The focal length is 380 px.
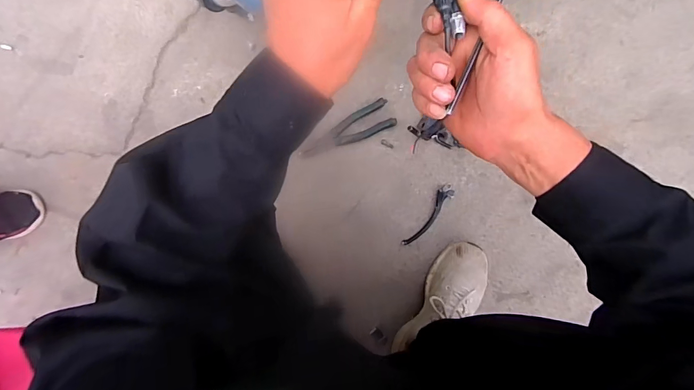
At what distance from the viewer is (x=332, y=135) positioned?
0.722 m

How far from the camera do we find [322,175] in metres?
0.745

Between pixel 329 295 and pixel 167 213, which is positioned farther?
pixel 329 295

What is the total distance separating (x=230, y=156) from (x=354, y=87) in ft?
1.454

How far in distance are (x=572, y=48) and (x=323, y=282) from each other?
0.629m

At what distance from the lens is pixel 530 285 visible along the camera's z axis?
711 mm

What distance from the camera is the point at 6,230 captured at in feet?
2.528

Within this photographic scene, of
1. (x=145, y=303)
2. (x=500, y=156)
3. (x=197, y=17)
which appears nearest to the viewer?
(x=145, y=303)

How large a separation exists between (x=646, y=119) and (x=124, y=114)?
980mm

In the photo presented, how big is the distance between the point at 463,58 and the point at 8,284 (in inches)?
40.32

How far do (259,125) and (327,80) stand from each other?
6.1cm

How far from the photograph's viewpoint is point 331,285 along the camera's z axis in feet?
2.490

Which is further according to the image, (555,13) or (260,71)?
(555,13)

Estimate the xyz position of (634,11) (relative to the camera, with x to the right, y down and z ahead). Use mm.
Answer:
(493, -314, 648)

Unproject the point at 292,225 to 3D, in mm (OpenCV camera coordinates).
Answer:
(-110, 60, 758)

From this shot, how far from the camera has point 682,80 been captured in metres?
0.649

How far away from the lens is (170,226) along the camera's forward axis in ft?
0.941

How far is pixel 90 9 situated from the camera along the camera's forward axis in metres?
0.741

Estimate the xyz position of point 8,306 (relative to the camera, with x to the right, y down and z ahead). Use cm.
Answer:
(-73.8, 24.3, 82.2)

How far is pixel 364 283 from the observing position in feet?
2.469

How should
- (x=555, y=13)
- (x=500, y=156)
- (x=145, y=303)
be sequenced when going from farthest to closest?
(x=555, y=13) → (x=500, y=156) → (x=145, y=303)

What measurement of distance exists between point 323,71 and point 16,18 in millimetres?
857
